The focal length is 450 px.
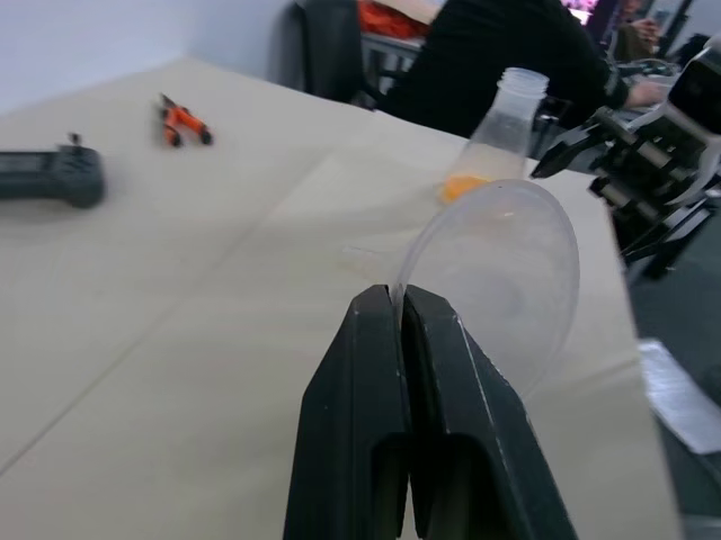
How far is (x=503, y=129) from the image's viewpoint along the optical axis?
1.476ft

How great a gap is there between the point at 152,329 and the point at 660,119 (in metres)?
0.39

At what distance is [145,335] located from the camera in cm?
34.1

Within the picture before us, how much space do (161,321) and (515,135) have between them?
1.227 feet

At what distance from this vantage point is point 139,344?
33.3cm

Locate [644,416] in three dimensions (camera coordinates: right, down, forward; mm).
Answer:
(237, 121, 364)

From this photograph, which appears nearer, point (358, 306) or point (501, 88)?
point (358, 306)

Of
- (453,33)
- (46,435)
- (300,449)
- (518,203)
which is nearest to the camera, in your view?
(300,449)

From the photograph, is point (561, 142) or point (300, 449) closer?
point (300, 449)

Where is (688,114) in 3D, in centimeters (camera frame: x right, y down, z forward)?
(21.0, -10.1, 27.8)

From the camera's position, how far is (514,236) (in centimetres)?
14.2

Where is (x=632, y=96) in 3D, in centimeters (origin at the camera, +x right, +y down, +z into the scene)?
(60.0, -38.7, 96.3)

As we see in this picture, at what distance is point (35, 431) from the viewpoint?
0.27 metres

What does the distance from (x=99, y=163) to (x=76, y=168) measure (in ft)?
0.11

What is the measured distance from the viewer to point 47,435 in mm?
269

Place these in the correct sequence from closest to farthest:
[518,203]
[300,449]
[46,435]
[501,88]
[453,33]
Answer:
1. [300,449]
2. [518,203]
3. [46,435]
4. [501,88]
5. [453,33]

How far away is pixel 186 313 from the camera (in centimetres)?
36.4

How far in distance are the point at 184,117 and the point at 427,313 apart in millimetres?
628

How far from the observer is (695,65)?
0.881 feet

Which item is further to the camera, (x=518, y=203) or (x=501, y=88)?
(x=501, y=88)

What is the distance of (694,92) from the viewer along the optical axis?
0.894 ft

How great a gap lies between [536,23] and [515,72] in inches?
21.78
